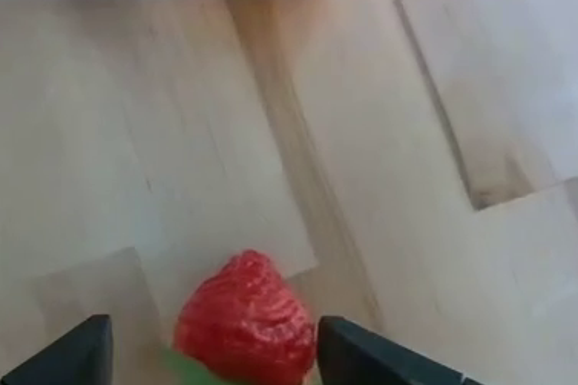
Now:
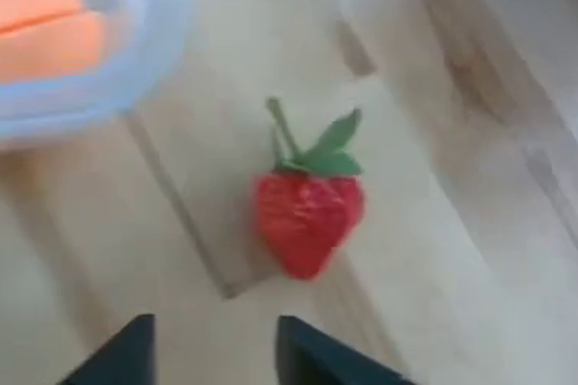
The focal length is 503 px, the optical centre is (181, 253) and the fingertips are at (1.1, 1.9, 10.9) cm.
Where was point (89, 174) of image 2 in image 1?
[336, 36]
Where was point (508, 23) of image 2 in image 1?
out of view
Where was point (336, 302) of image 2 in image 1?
out of view
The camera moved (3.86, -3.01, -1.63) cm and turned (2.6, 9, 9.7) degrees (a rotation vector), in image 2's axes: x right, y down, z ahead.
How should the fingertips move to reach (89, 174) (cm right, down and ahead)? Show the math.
Same point in image 1: (336, 36)
Lens distortion: small
Corrected for the turn = (336, 36) rotated by (-2.6, -9, -9.7) degrees = (217, 53)
Disparity in x = 217 - 89 = 128 px
Pixels from centre = 217 - 181 = 36 px
Depth = (focal length * move right - pixels from centre * move ahead) / disparity = (503 * 3.86 - 36 * (-1.63)) / 128 = (1941.58 - (-58.68)) / 128 = 2000.26 / 128 = 15.6 cm
Right of the camera = (x - centre x) * depth / focal length = (89 - 181) * 15.6 / 503 = -2.9 cm
Down from the camera = (y - centre y) * depth / focal length = (174 - 253) * 15.6 / 503 = -2.5 cm
From the fingertips = (right, down, depth) - fingertips = (-2.9, -2.5, 15.6) - (1.1, 1.9, 10.9) = (-4.0, -4.4, 4.7) cm
Between the fingers? no
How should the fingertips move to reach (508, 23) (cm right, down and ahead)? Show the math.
Same point in image 1: out of view, so can't triangulate
Depth by eye ≈ 18.5 cm
Right of the camera ≈ 12.2 cm
Down from the camera ≈ -8.6 cm
From the fingertips = (right, down, depth) - fingertips = (12.2, -8.6, 18.5) - (1.1, 1.9, 10.9) = (11.1, -10.5, 7.6) cm
Between the fingers? no
